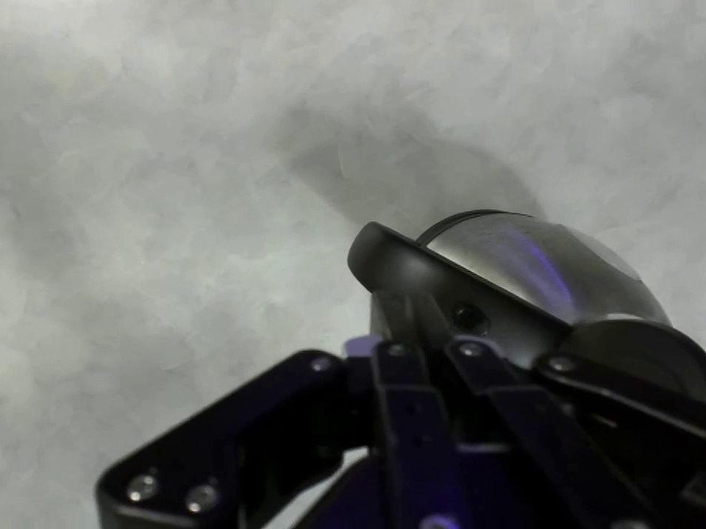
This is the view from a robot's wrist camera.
Input: What's the camera's distance to the point at (x=48, y=90)?
Output: I'd say 46.9 centimetres.
Input: Depth to the point at (x=660, y=240), please.
Output: The depth is 51.8 centimetres.
Input: Estimate how far the point at (x=48, y=90) lies from the point at (x=496, y=295) in the physical scene.
Output: The distance is about 43.3 centimetres.
Input: farther from camera: the point at (x=496, y=295) or the point at (x=91, y=322)?
Output: The point at (x=91, y=322) is the more distant one.
Input: In this picture, how far from the camera is the point at (x=292, y=389)?
Output: Around 11.0 centimetres.
Input: Which is at a greater distance from the camera, the point at (x=401, y=353) or the point at (x=203, y=126)?
Output: I think the point at (x=203, y=126).
